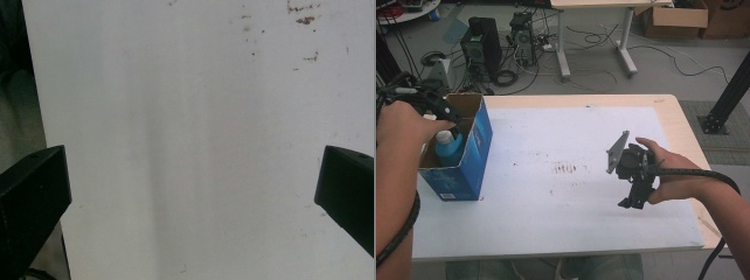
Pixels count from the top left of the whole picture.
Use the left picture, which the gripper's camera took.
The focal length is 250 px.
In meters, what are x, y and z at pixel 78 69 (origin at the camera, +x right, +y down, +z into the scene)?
(-0.091, -0.059, 0.206)

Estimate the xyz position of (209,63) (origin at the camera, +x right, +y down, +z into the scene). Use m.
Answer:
(0.019, -0.066, 0.221)

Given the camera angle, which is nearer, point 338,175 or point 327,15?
point 338,175

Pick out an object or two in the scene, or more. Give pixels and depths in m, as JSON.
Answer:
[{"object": "white table", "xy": [201, 145], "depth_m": 0.225}]

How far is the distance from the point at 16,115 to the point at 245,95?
0.897ft

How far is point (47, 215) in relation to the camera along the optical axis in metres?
0.076

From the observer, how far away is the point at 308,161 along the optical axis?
0.788 feet

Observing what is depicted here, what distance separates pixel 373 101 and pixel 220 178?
0.521ft

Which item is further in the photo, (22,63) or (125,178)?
(22,63)

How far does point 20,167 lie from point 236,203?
0.633ft

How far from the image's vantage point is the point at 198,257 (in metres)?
0.232

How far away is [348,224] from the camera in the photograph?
8.7 cm

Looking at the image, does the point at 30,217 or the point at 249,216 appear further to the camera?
the point at 249,216

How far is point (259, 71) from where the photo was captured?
22.8 cm

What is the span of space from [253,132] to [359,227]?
0.152m

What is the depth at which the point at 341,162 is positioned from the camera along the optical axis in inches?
3.49

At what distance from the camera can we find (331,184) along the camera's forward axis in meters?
0.094

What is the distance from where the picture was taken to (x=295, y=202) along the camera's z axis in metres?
0.241
